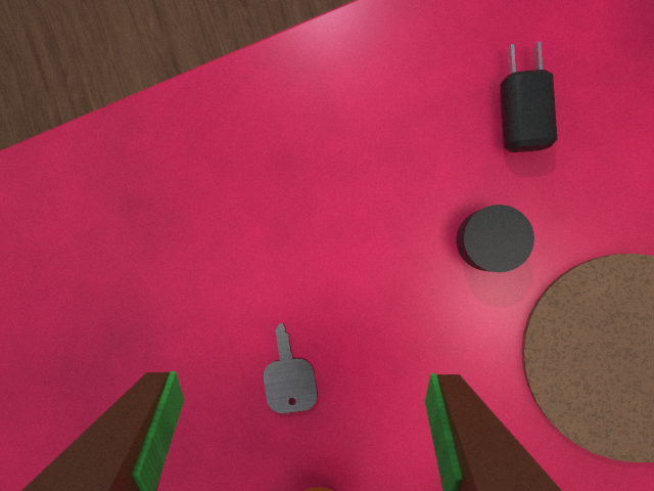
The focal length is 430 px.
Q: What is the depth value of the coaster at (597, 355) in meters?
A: 0.21 m
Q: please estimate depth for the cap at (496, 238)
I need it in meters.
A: 0.20 m
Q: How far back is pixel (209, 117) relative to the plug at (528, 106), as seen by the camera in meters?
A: 0.04 m
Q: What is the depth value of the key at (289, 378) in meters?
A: 0.23 m
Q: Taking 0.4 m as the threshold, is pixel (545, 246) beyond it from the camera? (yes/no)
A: no
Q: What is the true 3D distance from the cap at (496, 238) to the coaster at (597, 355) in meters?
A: 0.08 m
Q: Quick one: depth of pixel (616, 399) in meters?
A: 0.21 m
